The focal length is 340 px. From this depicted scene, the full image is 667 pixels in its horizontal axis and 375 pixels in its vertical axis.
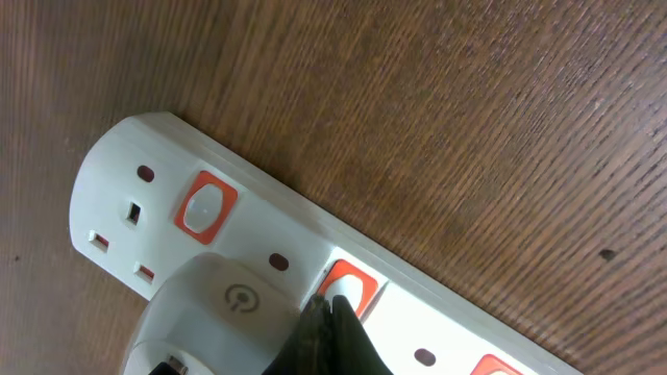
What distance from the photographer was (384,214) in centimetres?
12.0

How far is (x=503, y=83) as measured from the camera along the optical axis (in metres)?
0.098

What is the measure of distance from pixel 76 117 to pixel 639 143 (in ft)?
0.682

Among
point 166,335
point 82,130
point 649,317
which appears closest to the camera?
point 166,335

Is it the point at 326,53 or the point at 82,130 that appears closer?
the point at 326,53

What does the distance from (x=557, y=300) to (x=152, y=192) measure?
142 mm

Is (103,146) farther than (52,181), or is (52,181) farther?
(52,181)

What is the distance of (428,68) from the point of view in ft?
0.334

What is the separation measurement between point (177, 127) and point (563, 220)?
13.4 centimetres

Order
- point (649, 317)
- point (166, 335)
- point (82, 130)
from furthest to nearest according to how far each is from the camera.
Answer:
point (82, 130)
point (649, 317)
point (166, 335)

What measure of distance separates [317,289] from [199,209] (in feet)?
0.156

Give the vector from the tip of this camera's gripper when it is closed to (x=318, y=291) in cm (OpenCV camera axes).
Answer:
(-0.4, -0.2, 1.3)

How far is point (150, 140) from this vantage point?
11.3cm

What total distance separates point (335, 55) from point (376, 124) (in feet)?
0.085

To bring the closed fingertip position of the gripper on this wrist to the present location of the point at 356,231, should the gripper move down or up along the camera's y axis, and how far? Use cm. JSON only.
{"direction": "up", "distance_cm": 1.9}

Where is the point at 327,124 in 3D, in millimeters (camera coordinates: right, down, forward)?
(-1, -21, 116)

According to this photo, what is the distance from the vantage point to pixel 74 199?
0.418 ft

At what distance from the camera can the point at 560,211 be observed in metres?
0.104

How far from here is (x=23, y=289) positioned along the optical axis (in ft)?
0.664

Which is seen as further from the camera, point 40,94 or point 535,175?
point 40,94

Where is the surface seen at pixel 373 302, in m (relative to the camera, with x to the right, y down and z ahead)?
(0.013, 0.036, 0.104)

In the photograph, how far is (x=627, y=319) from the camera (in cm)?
10.7

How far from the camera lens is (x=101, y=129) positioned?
14.7 cm

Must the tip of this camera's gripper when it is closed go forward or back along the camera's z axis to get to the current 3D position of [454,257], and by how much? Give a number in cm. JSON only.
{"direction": "forward", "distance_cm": 2.3}

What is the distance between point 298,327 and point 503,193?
0.248ft

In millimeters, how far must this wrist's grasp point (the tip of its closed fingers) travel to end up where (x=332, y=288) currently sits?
12

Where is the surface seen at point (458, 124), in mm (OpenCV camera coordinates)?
(39, -19, 104)
